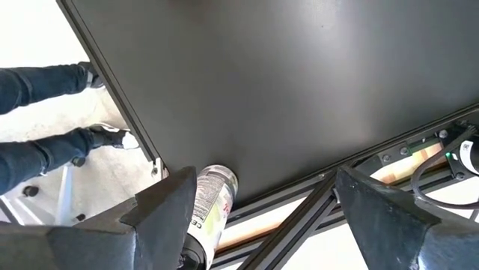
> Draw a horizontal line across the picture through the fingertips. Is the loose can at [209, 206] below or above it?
In the picture, the loose can at [209, 206] is below the fingertips.
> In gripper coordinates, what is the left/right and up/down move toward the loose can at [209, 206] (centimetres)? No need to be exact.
Go 4 centimetres to the left and 9 centimetres down.
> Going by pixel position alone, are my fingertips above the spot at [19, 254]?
Yes.
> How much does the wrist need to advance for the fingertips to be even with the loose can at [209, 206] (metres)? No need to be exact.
Approx. 0.09 metres.
